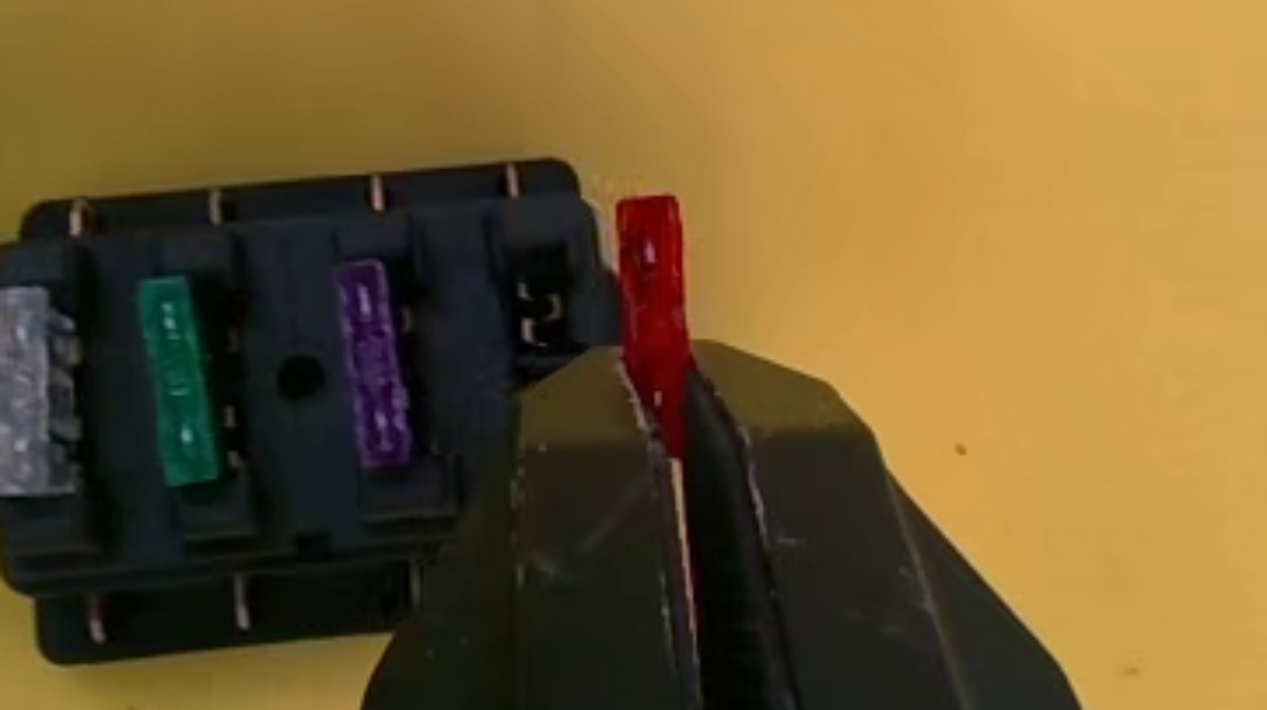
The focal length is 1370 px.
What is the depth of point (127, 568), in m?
0.139
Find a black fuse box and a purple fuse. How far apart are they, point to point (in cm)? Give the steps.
Black fuse box: at (229, 424), depth ≈ 14.2 cm
Purple fuse: at (362, 285), depth ≈ 14.3 cm
Difference across the image ≈ 2.0 cm
Depth difference = 14.3 − 14.2 = 0.1 cm
Straight-line distance = √(difference across the image² + depth difference²) = √(2.0² + 0.1²) = 2.0 cm
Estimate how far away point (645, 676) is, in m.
0.062
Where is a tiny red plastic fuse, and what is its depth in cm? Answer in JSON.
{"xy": [656, 337], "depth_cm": 10.3}
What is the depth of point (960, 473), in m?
0.164
